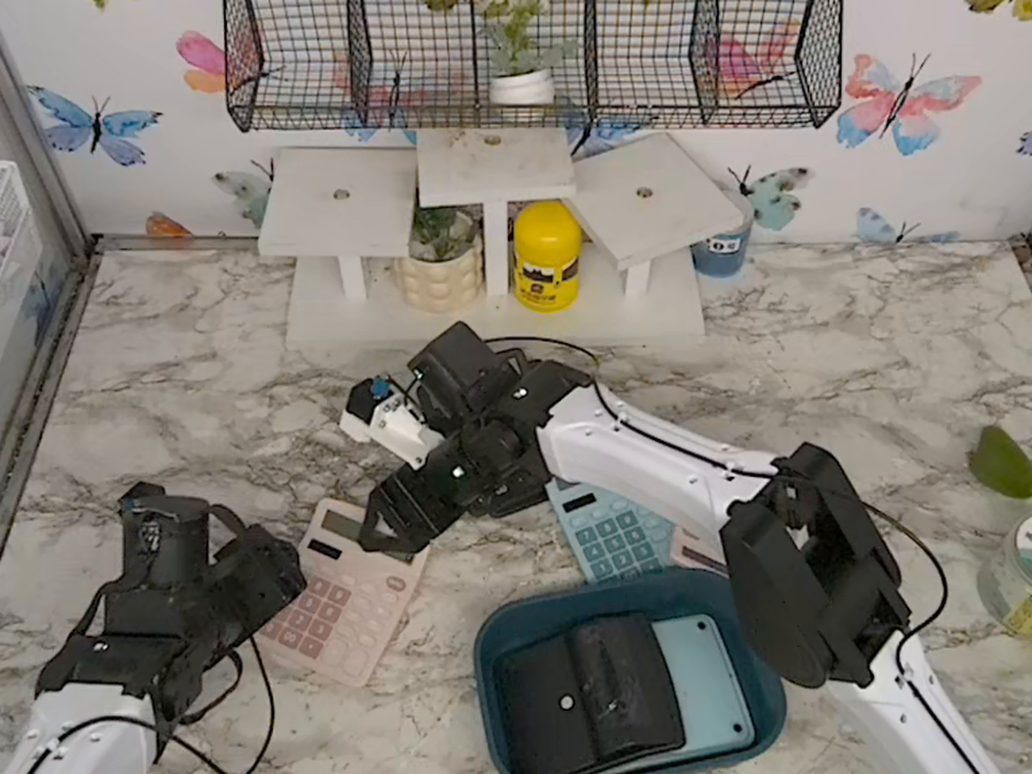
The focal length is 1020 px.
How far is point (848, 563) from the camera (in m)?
0.634
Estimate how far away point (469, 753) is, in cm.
85.7
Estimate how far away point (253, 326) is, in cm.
115.6
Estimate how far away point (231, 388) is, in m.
1.103
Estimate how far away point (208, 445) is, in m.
1.059
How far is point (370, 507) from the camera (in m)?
0.879
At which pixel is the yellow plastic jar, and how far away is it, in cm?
(547, 238), 107.2 cm
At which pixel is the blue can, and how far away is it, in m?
(723, 255), 1.168 m
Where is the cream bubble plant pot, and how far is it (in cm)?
(442, 269), 110.0 cm
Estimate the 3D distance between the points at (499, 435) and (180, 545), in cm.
23.7
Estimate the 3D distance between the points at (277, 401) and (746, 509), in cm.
61.1
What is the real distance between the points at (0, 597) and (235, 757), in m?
0.283
